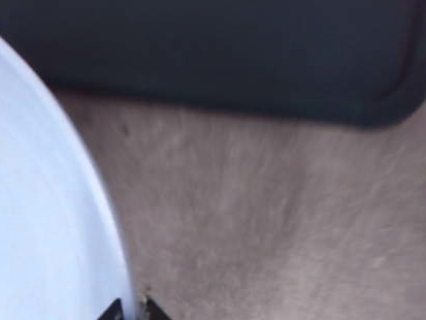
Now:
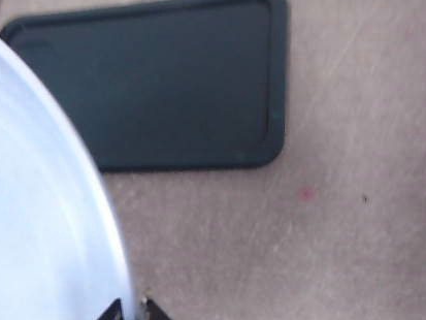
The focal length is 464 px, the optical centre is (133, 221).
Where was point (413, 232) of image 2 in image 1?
out of view
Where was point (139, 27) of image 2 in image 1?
out of view
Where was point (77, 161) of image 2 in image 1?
moved
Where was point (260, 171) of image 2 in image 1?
[378, 138]
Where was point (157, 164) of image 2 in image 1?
[220, 104]
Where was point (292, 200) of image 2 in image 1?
[420, 192]
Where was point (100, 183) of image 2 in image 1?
moved
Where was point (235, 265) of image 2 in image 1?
[314, 275]
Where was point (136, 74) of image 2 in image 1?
out of view
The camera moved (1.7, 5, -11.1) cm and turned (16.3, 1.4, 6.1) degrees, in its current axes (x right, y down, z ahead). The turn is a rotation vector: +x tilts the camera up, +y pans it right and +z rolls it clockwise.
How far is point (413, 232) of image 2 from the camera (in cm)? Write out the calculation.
Match in image 1: out of view, so can't triangulate
Depth: about 30.2 cm
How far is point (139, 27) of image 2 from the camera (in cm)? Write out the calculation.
Match in image 1: out of view, so can't triangulate
Depth: about 41.1 cm
